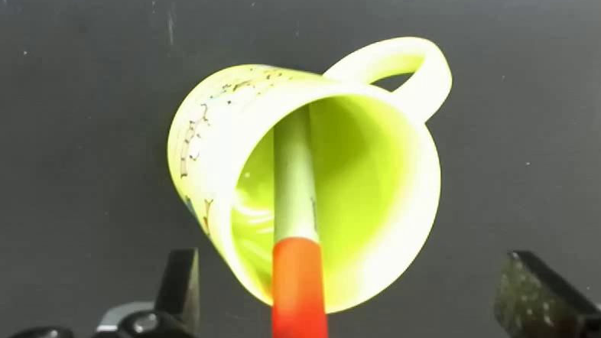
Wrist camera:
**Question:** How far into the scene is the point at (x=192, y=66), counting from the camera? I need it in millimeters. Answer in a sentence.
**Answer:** The point at (x=192, y=66) appears at a camera distance of 260 millimeters.

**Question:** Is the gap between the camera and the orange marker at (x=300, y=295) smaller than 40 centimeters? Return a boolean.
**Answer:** True

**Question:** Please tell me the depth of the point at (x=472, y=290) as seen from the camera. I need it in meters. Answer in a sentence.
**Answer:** Looking through the camera, the point at (x=472, y=290) is about 0.372 meters away.

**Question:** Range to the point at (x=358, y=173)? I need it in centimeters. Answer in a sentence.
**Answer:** From where the picture was taken, the point at (x=358, y=173) is about 24.5 centimeters away.

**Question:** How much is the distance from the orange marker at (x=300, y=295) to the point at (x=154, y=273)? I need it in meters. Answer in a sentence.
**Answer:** The Euclidean distance from the orange marker at (x=300, y=295) to the point at (x=154, y=273) measures 0.121 meters.

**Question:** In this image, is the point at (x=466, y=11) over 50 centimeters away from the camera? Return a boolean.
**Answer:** False

